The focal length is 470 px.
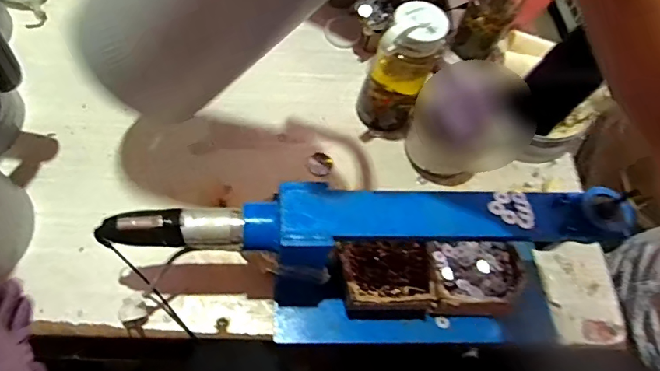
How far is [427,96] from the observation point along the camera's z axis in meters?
0.678

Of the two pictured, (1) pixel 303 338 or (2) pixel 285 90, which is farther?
(2) pixel 285 90

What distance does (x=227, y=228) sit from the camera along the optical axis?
1.548 ft

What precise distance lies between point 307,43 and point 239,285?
1.372 ft

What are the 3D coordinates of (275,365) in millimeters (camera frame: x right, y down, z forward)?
(-66, 216, 562)

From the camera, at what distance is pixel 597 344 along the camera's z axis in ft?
2.075

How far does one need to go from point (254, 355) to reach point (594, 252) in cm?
47.8

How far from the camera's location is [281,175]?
678 millimetres

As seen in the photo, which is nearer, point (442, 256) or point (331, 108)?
point (442, 256)

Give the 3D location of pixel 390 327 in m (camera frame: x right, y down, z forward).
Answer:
(0.073, 0.176, 0.597)

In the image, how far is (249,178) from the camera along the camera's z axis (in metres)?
0.668

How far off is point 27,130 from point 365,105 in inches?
19.78

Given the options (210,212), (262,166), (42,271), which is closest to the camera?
(210,212)

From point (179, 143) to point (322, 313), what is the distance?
0.305 m

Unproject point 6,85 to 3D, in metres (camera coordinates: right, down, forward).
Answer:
(-0.383, -0.119, 0.520)

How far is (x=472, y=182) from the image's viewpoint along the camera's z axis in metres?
0.719

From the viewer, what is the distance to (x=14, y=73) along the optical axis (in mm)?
515

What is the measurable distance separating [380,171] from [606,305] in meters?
0.337

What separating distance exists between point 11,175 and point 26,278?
0.151 metres

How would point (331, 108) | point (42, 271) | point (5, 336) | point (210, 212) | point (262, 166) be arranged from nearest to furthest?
point (5, 336)
point (210, 212)
point (42, 271)
point (262, 166)
point (331, 108)

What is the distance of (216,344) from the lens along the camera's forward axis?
559mm

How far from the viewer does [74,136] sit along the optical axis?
649 mm

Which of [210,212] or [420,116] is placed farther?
[420,116]
